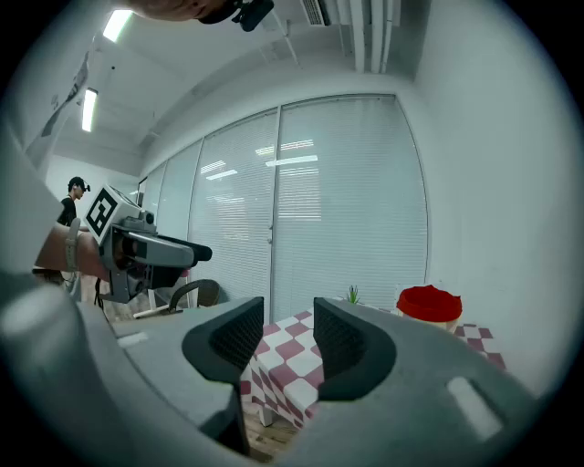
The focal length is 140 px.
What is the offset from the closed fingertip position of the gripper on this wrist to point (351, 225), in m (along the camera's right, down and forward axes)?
(0.404, -0.093, 0.750)

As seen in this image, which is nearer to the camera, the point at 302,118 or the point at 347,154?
the point at 347,154

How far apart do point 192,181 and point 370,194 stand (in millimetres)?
1797

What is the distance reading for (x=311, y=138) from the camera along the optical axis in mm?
974

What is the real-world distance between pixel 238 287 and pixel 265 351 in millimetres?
853

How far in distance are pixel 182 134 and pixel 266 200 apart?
7.002 feet

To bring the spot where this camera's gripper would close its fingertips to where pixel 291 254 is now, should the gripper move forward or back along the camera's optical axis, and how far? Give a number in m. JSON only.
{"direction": "forward", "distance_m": 0.869}

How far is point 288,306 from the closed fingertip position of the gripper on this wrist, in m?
0.989

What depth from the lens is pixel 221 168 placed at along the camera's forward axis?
4.078 ft

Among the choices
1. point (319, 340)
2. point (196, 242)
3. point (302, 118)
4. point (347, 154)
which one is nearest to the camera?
point (319, 340)

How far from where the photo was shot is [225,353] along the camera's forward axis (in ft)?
0.176

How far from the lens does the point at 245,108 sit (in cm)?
119.4

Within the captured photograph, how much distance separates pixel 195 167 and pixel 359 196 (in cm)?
178.7

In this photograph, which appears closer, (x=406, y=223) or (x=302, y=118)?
(x=406, y=223)

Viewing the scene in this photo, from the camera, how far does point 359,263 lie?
0.827 meters

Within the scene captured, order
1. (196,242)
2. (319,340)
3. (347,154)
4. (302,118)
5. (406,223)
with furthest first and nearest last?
(196,242)
(302,118)
(347,154)
(406,223)
(319,340)

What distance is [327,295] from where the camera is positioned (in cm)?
87.6

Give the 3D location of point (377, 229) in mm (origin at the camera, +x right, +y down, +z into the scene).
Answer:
(555, -15, 802)

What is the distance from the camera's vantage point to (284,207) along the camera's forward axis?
3.325 ft

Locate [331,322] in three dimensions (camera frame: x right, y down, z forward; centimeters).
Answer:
(2.5, 5.6, 7.4)

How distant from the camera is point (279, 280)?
3.256ft

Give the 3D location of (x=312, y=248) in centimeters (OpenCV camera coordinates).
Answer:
(14.8, 11.5, 93.1)

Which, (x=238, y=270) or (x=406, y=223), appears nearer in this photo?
(x=406, y=223)

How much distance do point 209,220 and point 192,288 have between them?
0.705m

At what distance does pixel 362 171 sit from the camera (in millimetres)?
844

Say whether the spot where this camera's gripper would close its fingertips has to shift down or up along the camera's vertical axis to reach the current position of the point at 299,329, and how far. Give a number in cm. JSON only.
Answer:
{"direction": "down", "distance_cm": 32.1}

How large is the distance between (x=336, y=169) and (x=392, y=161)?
41.3 centimetres
